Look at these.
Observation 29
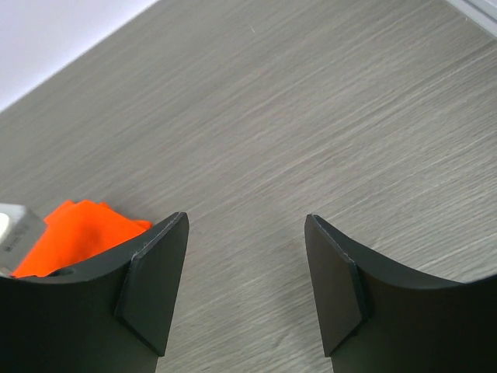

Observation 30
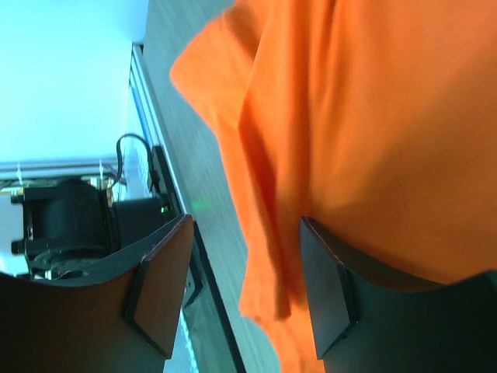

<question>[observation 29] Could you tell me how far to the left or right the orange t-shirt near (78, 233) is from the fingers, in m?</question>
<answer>0.172 metres left</answer>
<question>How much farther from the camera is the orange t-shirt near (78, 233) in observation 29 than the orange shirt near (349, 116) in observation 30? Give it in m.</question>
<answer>0.185 metres</answer>
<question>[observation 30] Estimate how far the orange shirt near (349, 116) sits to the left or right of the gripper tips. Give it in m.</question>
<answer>0.043 metres right</answer>
